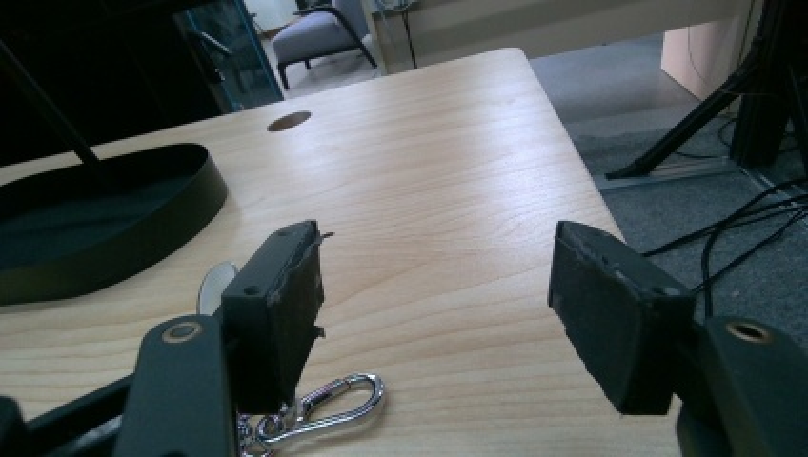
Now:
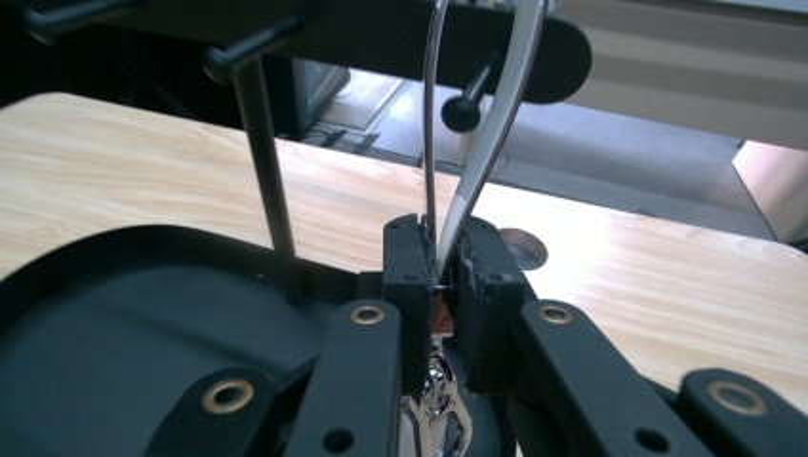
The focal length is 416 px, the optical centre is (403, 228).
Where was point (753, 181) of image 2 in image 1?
[681, 75]
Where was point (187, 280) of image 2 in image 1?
[51, 214]
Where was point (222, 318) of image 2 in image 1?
[68, 220]
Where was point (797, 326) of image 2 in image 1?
[478, 85]
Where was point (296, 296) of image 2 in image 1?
[115, 191]
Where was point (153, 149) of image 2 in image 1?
hidden
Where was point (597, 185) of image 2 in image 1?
hidden
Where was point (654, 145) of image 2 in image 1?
[585, 82]
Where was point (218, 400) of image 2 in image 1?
on the gripper
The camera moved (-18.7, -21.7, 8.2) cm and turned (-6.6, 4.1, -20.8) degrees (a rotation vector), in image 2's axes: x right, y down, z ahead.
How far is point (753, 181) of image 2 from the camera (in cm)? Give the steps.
Match in image 1: (681, 75)
Lens distortion: small
Without the rotation = (681, 75) rotated by (6.6, -4.1, 20.8) degrees = (692, 133)
Disparity in x = 692 - 753 = -61 px
Pixels from centre = 692 - 403 = 289 px
Depth = (focal length * move right - pixels from centre * move ahead) / disparity = (416 * (-18.7) - 289 * 8.2) / (-61) = (-7779.2 - 2369.8) / (-61) = -10149 / (-61) = 166.4 cm
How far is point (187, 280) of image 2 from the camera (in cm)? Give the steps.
Match in image 1: (51, 214)
Lens distortion: small
Without the rotation = (51, 214) rotated by (6.6, -4.1, 20.8) degrees = (26, 21)
Disparity in y = 21 - 280 = -259 px
Pixels from centre = 21 - 228 = -207 px
Depth = (focal length * move down - pixels from centre * move ahead) / disparity = (416 * (-21.7) - (-207) * 8.2) / (-259) = (-9027.2 - (-1697.4)) / (-259) = -7329.8 / (-259) = 28.3 cm
